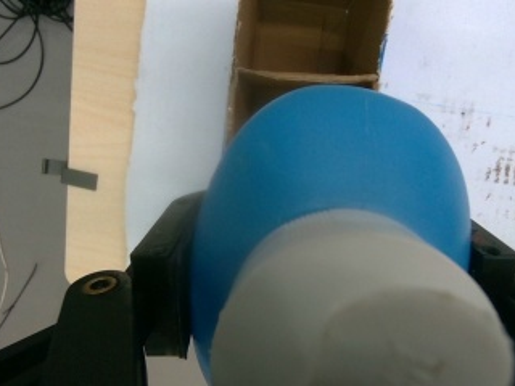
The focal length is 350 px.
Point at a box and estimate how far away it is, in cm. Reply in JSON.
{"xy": [308, 42], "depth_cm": 37.9}
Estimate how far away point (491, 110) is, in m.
0.395
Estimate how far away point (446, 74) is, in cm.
38.8
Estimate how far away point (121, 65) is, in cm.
40.9
